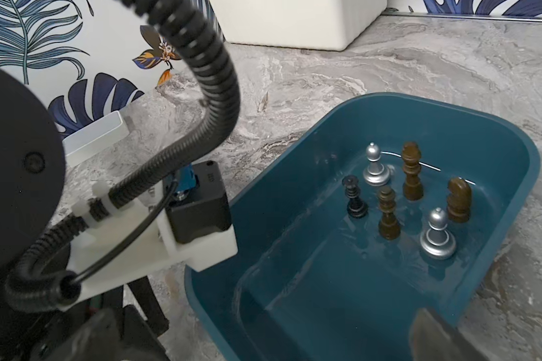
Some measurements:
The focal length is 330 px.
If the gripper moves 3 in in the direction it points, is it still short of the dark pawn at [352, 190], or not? Yes.
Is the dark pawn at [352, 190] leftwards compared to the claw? No.
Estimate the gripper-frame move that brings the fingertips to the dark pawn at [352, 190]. 2.8 in to the right / 3.0 in down / 6.8 in forward.
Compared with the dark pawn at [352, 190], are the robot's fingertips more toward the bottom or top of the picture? Bottom.
